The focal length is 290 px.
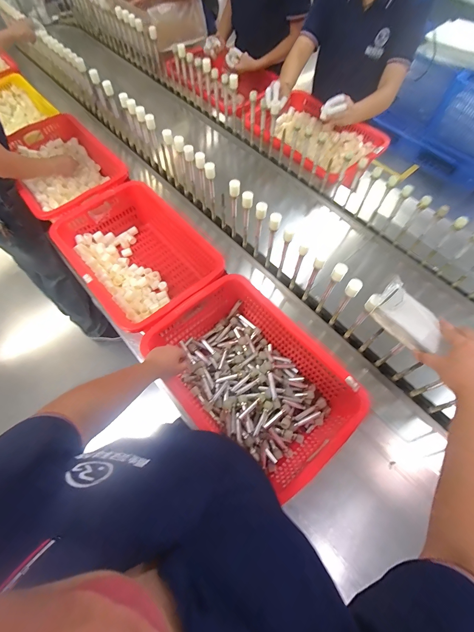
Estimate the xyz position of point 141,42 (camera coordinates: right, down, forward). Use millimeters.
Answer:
(-392, -1125, 1207)

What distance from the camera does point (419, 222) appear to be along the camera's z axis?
2.594 ft

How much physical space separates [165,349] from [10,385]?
1972 millimetres

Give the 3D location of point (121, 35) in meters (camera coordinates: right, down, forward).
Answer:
(-0.515, -1.246, 1.307)

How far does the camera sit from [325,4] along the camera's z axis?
1.01 meters

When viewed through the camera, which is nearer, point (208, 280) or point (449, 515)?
point (449, 515)

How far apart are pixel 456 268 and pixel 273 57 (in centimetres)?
111.6

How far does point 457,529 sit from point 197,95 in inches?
56.86

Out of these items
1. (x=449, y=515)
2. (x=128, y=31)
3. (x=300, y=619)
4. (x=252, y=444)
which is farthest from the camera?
(x=128, y=31)

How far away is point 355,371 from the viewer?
790 mm

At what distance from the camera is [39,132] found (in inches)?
45.47

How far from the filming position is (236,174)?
1195mm

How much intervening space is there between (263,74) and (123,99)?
684mm

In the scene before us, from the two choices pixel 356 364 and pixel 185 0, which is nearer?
pixel 356 364

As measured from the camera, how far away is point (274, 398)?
2.619 feet

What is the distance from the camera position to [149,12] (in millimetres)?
1243

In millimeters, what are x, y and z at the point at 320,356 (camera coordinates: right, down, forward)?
(215, 105, 754)

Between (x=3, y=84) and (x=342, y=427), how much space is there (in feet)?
6.30

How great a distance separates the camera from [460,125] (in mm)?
1794

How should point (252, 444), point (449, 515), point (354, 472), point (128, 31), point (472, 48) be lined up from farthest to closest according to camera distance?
1. point (472, 48)
2. point (128, 31)
3. point (354, 472)
4. point (252, 444)
5. point (449, 515)

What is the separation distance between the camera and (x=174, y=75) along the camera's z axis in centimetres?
120.5

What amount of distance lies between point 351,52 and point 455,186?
1.38m

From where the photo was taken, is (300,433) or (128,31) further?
(128,31)
